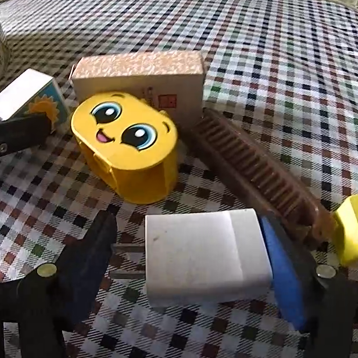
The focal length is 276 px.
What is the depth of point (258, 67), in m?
0.212
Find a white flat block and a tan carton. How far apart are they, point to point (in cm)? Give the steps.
White flat block: at (207, 257), depth ~ 9.5 cm
Tan carton: at (139, 80), depth ~ 14.6 cm
Gap across the image ~ 8.3 cm
Depth gap = 14.6 - 9.5 = 5.1 cm
Total distance = sqrt(gap across the image**2 + depth gap**2) = sqrt(8.3**2 + 5.1**2) = 9.7 cm
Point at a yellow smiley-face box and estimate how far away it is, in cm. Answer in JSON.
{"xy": [127, 145], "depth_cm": 12.4}
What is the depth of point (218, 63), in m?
0.219
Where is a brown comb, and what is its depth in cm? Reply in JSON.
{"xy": [252, 176], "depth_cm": 13.0}
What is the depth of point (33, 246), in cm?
12.1
